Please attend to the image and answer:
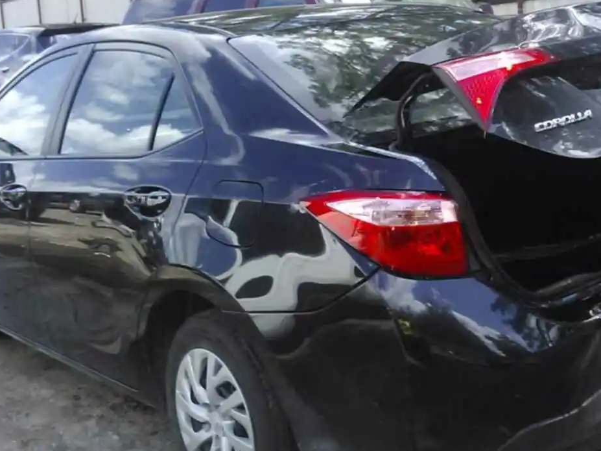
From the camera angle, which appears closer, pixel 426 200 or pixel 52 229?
pixel 426 200

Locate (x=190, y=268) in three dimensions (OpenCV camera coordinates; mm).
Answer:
(-356, 141, 3709)

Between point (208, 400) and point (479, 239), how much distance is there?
1.16 m

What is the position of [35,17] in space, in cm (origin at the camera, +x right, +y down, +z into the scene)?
(-677, -532, 2960)

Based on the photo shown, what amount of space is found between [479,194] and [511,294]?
46 cm

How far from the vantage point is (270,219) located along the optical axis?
3.44m

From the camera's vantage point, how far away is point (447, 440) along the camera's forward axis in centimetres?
320

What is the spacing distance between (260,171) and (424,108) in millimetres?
565

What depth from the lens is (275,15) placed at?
14.7 feet

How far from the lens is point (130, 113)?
170 inches

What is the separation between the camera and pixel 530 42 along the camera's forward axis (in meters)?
3.34

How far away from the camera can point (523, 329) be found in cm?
315

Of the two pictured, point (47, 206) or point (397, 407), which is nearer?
point (397, 407)

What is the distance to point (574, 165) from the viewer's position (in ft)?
12.5

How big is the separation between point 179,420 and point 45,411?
1.40m

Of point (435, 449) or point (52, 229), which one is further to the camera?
point (52, 229)

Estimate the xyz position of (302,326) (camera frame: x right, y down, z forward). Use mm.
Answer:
(6, 295, 3338)

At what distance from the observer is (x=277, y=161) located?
3.49 metres

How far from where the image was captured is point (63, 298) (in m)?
4.63

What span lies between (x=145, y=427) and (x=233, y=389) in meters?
1.27

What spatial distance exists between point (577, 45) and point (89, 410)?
286 centimetres
